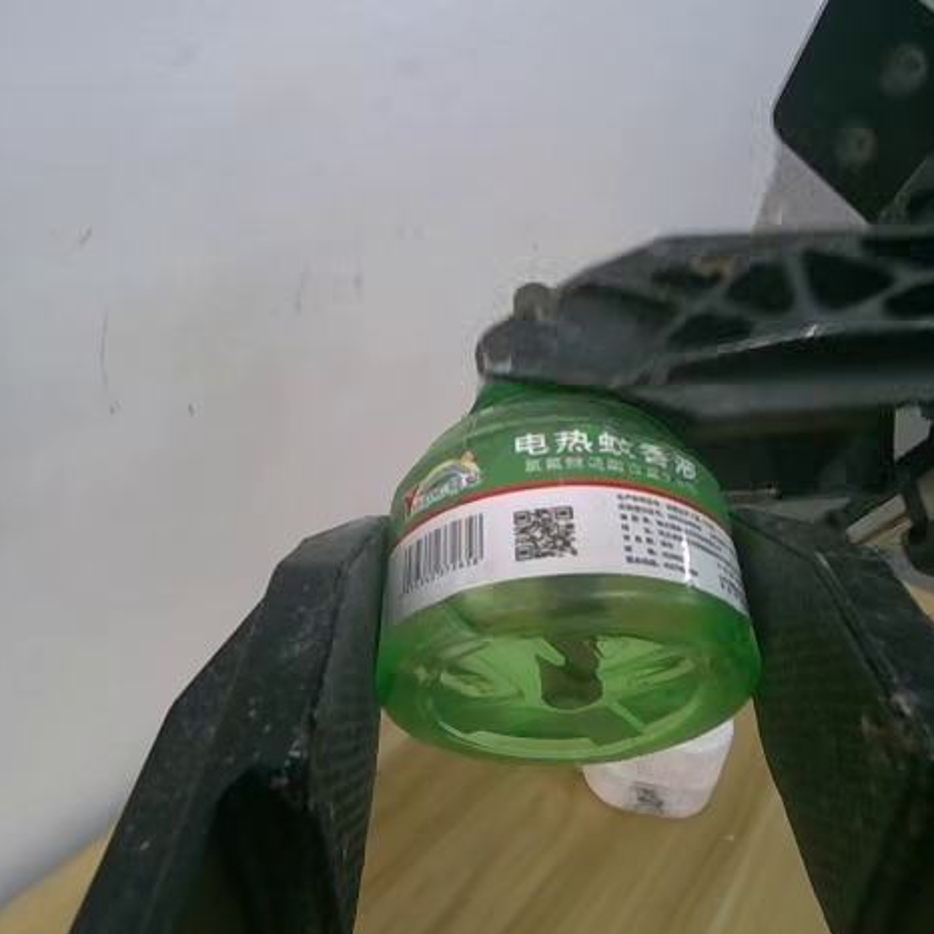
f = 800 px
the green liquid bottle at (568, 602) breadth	4.1 centimeters
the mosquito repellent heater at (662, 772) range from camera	32.4 centimeters
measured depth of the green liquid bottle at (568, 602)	7.4 centimeters
